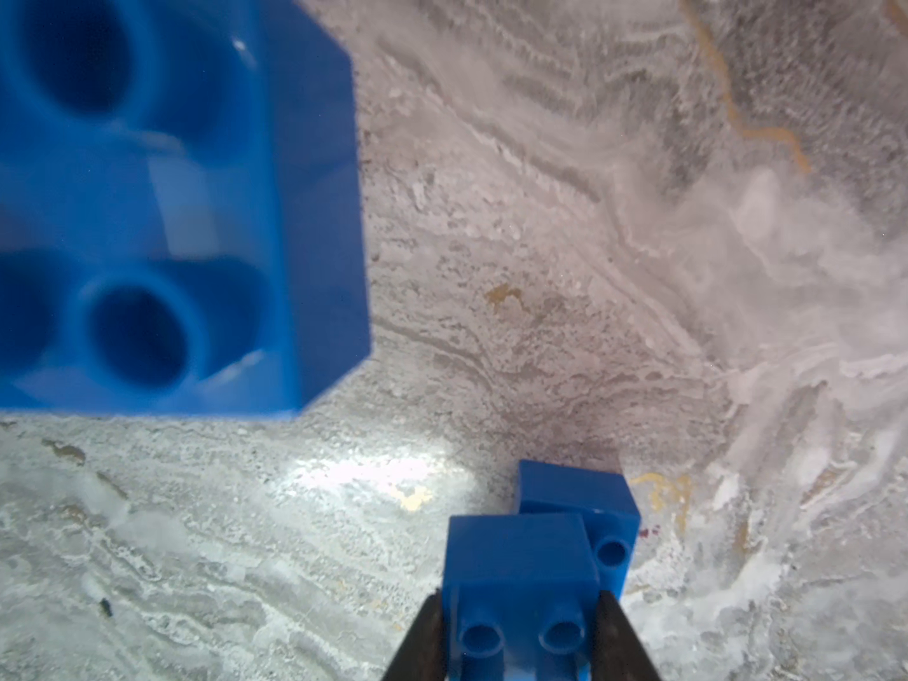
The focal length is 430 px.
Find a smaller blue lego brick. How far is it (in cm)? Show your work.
Position in the image: (519, 586)
Endpoints: (444, 614), (594, 611)
Span in the image = √((594 - 444)² + (614 - 611)²) = 150 px
Real span ≈ 3.0 cm
Depth = focal length × real span / span in the image = 430 × 3.0 / 150 = 8.6 cm
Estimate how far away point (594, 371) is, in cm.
11.8
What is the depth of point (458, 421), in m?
0.122
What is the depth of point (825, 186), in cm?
10.5
